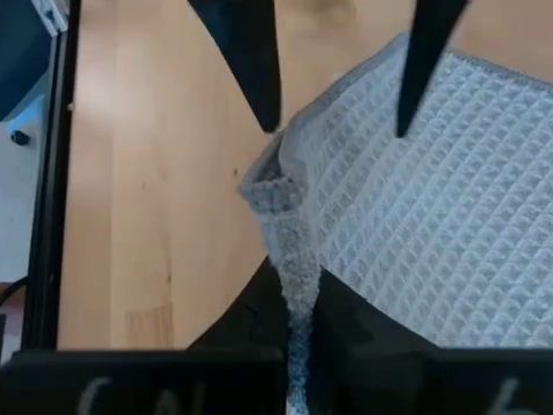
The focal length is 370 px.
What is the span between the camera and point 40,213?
0.923ft

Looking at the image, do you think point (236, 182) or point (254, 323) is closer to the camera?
point (254, 323)

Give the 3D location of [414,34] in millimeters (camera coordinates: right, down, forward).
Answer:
(44, -56, 123)

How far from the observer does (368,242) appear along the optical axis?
0.184m

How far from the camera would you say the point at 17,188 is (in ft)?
5.509

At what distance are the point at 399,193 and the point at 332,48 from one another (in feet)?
0.344

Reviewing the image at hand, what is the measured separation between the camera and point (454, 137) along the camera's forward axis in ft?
0.628

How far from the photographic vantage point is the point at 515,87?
0.190m

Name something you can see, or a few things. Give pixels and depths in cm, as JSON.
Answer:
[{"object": "towel", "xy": [288, 249], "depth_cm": 9.2}]

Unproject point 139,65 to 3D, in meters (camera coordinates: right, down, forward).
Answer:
(-0.110, -0.114, 0.294)

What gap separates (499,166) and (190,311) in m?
0.179

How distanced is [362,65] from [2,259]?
6.151ft

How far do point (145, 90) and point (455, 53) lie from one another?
8.35 inches

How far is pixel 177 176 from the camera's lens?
0.815ft

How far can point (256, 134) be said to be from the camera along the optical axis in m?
0.236

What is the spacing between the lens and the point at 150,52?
0.965 ft

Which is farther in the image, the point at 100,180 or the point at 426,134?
the point at 100,180

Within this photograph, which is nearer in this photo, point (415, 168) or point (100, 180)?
point (415, 168)
